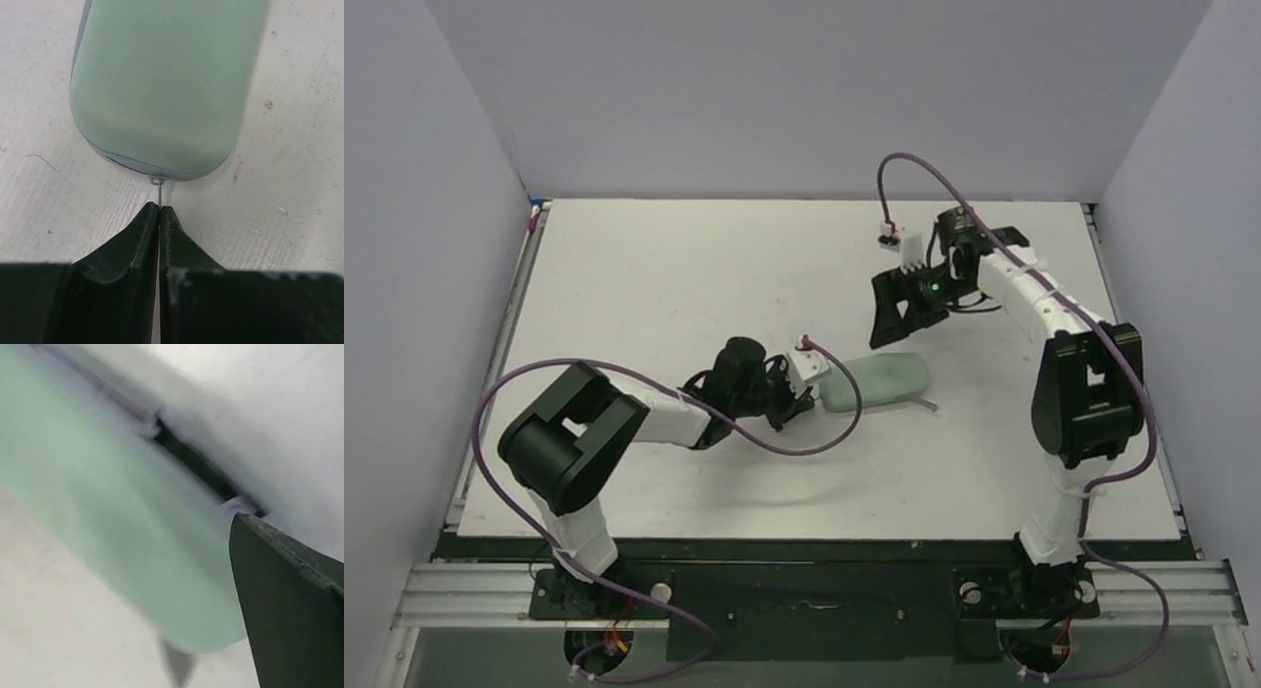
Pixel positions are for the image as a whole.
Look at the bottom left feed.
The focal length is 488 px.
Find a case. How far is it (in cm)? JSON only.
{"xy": [89, 475], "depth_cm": 20.6}
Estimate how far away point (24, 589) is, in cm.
32.1
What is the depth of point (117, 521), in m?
0.204
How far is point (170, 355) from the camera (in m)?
0.232
